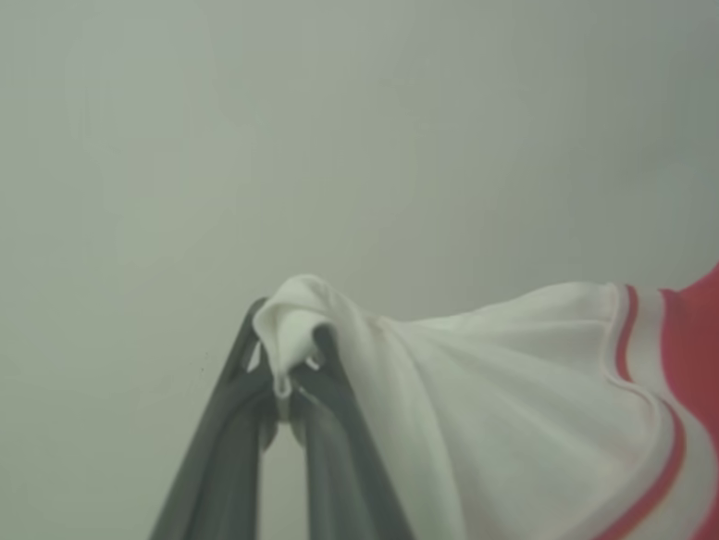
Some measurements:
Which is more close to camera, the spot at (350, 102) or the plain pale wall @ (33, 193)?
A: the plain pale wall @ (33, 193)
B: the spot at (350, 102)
A: the plain pale wall @ (33, 193)
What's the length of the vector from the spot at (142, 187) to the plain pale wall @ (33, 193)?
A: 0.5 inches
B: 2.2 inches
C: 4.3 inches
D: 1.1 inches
C: 4.3 inches
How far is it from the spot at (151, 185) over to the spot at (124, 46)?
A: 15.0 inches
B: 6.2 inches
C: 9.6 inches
B: 6.2 inches
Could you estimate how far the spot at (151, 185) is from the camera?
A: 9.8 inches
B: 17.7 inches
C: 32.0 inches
B: 17.7 inches
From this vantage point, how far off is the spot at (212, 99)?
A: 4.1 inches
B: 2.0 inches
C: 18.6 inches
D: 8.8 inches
C: 18.6 inches
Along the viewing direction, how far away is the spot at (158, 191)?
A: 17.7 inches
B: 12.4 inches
A: 17.7 inches
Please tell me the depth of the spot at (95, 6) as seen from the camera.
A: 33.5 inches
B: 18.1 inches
B: 18.1 inches
